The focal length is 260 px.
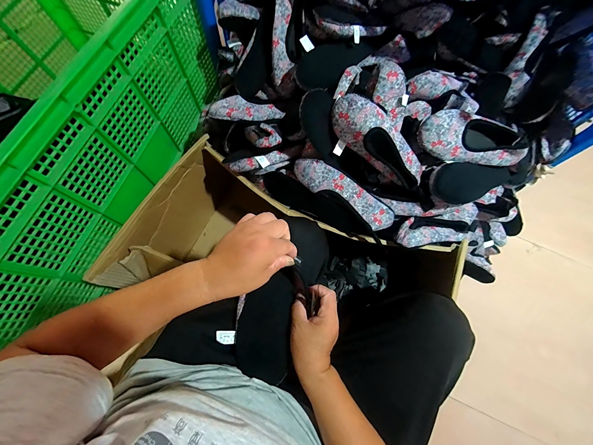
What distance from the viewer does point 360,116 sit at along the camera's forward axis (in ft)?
1.687

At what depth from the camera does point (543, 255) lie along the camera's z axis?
3.111 ft

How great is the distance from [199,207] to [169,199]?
0.112 m

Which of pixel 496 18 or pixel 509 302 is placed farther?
pixel 509 302

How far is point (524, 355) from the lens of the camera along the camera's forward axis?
89.5 cm

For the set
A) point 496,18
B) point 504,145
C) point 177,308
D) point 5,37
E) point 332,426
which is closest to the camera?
point 177,308

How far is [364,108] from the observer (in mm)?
515

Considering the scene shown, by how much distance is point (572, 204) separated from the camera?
1213 mm

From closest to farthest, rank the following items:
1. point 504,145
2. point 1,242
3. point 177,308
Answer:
point 177,308 → point 1,242 → point 504,145

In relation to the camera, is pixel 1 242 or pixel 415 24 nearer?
pixel 1 242

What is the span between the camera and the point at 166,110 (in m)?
0.733

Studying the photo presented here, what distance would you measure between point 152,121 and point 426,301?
2.461 ft

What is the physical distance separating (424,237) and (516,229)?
0.531 m

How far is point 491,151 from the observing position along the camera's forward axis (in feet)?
1.942

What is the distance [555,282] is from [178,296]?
1.214 meters

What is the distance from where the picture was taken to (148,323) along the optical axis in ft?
0.999

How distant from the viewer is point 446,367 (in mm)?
392

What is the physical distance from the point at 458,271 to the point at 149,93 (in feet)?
2.823

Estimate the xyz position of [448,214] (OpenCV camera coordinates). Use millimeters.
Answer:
(362, -20, 627)

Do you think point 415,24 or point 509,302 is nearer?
point 415,24

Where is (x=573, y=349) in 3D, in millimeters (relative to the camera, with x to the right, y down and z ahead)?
(888, 407, 845)

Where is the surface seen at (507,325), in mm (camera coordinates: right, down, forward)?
(775, 380, 969)

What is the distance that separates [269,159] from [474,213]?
0.507 m
